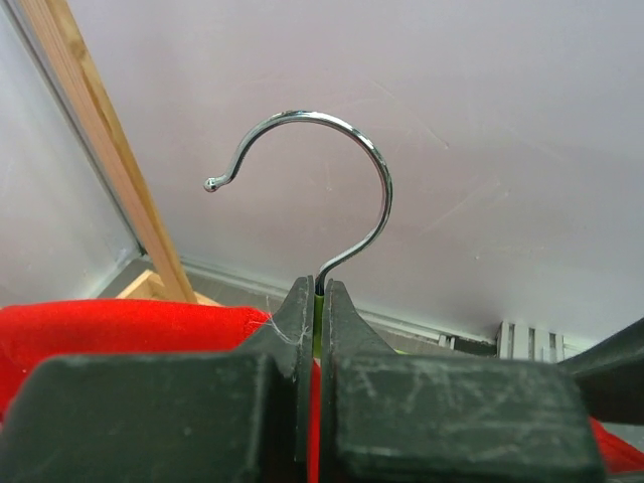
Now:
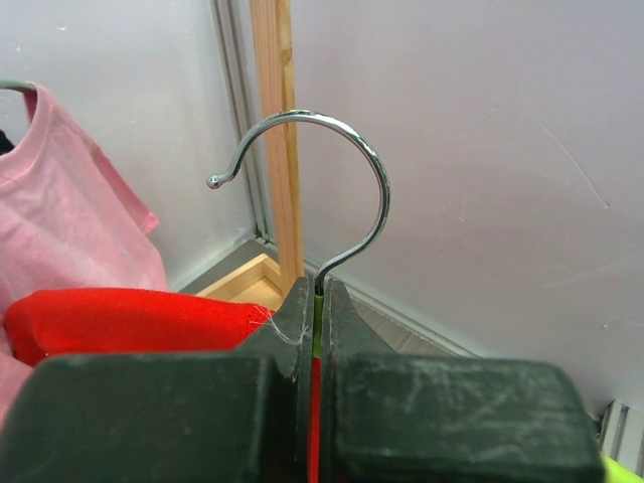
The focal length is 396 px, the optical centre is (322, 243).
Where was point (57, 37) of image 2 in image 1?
out of view
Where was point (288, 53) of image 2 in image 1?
[80, 46]
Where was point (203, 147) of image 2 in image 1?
[46, 170]
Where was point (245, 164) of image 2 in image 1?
[104, 180]
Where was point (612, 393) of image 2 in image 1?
[500, 316]
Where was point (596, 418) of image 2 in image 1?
[492, 342]
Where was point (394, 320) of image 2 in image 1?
hidden
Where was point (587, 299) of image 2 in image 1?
[456, 236]
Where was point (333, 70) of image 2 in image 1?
[163, 61]
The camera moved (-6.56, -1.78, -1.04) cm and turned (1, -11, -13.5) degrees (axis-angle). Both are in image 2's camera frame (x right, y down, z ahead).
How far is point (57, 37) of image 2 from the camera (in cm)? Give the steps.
In image 1: out of view, so can't triangulate
Depth ≈ 47.8 cm
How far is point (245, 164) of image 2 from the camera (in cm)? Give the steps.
In image 1: (104, 180)
Lens distortion: small
Corrected for the turn = (104, 180) rotated by (-1, 11, 13.5) degrees = (212, 155)
Disparity in x = 212 − 245 = -33 px
Pixels from centre = 212 − 322 = -110 px
Depth = (focal length × move right − pixels from centre × move ahead) ÷ disparity = (396 × (-6.56) − (-110) × (-1.04)) ÷ (-33) = (-2597.76 − 114.4) ÷ (-33) = -2712.16 ÷ (-33) = 82.2 cm
